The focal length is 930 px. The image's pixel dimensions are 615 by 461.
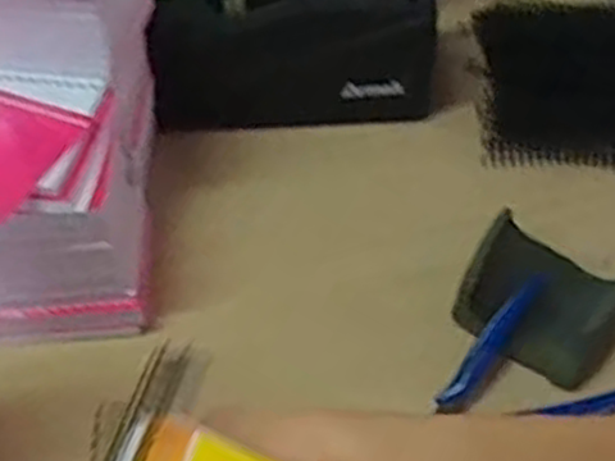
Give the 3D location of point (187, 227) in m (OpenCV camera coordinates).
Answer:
(-0.075, -0.002, 0.602)

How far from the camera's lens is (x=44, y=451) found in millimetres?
490

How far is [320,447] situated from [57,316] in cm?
24.4

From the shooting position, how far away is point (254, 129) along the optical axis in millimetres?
648

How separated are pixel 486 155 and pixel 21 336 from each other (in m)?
0.316

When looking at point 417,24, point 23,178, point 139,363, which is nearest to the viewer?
point 23,178

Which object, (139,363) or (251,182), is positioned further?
(251,182)

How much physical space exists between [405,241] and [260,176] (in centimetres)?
10.8

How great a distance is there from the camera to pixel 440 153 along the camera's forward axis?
0.626 meters

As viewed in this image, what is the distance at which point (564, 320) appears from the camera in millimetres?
504

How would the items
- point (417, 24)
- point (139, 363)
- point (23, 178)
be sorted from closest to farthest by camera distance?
point (23, 178), point (139, 363), point (417, 24)

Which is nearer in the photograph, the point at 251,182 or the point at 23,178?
the point at 23,178

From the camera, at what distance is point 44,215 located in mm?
455

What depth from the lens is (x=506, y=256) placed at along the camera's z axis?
535 mm

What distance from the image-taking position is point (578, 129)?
66.5cm

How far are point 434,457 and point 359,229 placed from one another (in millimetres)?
289

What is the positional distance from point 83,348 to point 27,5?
18.3 centimetres

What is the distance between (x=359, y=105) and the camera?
63.9 cm

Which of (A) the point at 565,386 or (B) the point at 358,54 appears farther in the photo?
(B) the point at 358,54

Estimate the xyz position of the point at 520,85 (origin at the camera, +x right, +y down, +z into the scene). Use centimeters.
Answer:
(15.7, -10.7, 67.5)

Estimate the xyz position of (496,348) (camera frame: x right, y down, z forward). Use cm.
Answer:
(10.5, 6.6, 50.7)

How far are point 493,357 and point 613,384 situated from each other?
0.221 feet

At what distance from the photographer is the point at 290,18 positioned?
61.7 cm
